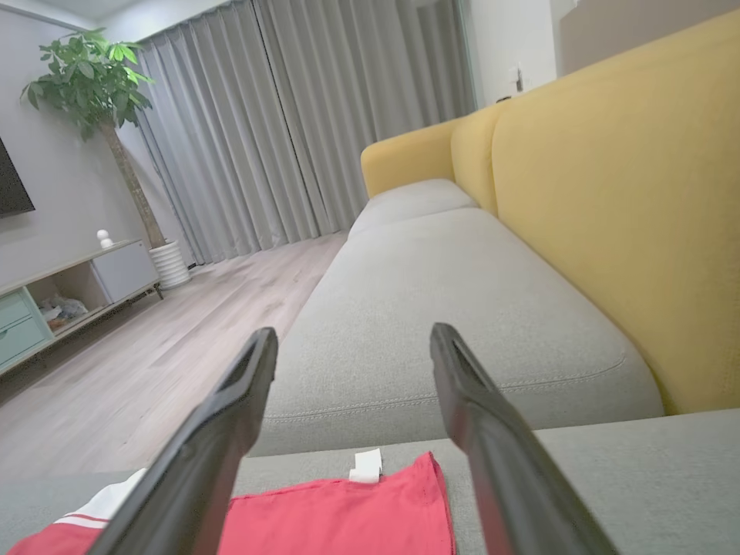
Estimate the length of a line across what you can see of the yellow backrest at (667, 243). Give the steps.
Actual size ≈ 44.2 cm
Edge pixels: (667, 38), (667, 404)
Size in the image = 404 - 38 = 366 px
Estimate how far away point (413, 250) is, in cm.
98.1
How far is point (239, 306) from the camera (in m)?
2.202
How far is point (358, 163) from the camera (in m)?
3.337
